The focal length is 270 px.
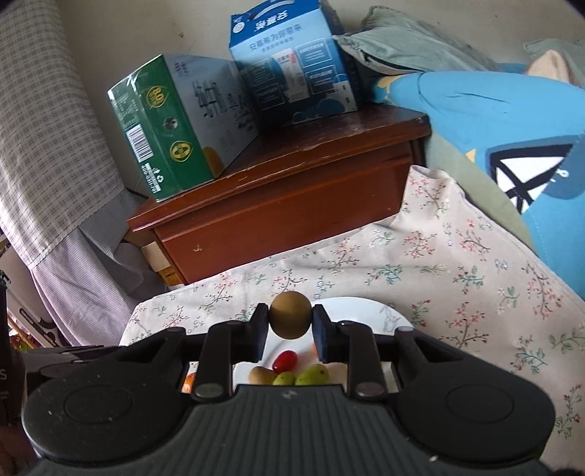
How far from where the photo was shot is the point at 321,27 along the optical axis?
15.57 inches

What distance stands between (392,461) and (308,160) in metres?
0.348

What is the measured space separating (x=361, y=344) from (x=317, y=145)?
0.994ft

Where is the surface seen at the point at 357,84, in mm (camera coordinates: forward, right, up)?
(472, 140, 328)

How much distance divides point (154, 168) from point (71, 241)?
345mm

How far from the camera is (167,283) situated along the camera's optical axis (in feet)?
2.141

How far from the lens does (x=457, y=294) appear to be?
271 mm

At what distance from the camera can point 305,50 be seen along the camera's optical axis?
0.439 m

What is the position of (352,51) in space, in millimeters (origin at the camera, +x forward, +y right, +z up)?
(372, 110, 335)

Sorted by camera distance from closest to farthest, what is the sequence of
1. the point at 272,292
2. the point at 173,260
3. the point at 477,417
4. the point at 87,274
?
the point at 477,417 < the point at 272,292 < the point at 173,260 < the point at 87,274

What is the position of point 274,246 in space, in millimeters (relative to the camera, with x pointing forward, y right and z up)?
(444, -24, -1)

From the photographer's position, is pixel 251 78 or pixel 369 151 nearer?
pixel 369 151

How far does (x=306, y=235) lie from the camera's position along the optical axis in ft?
1.419

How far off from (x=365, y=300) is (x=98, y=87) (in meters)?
0.920

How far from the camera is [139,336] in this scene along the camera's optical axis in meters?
0.413

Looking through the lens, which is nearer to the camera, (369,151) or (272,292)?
(369,151)

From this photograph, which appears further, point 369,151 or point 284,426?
point 369,151

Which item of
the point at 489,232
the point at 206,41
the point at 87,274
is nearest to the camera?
the point at 489,232

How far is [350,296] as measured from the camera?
338 millimetres

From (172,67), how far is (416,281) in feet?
1.388

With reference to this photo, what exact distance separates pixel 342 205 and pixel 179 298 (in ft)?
1.061

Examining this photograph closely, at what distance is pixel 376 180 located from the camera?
1.249 ft

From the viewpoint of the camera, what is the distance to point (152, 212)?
384 millimetres
